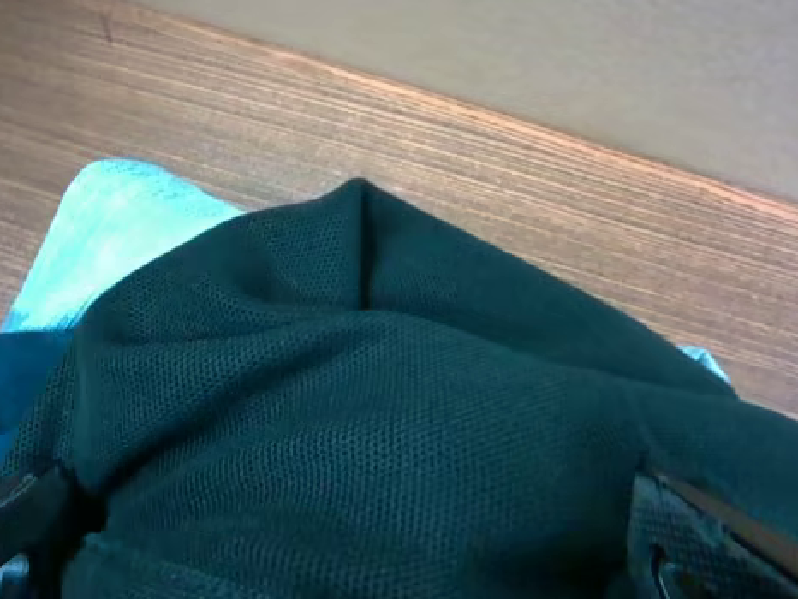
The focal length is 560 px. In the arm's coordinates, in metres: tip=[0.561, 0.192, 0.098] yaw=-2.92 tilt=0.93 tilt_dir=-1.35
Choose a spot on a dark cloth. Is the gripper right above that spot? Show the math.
Dark cloth: at (353, 416)
Where the gripper would land: (343, 488)
Gap right in the image ~ 0.002 m
Gap up in the image ~ 0.009 m
Image right, in the arm's axes = (cos(yaw), sin(yaw)) = (cos(-2.92), sin(-2.92)) = (-0.976, -0.220)
Image up, in the arm's axes = (-sin(yaw), cos(yaw)) = (0.220, -0.976)
Move = gap right * image right + gap up * image up = 0.002 * (-0.976, -0.220) + 0.009 * (0.220, -0.976) = (0.000, -0.009) m
Goal = tip + move = (0.561, 0.192) + (0.000, -0.009) = (0.561, 0.183) m
Length of the move = sqrt(0.000**2 + (-0.009)**2) = 0.009 m
Lined up (within 0.02 m)? 0.009 < 0.02, so yes
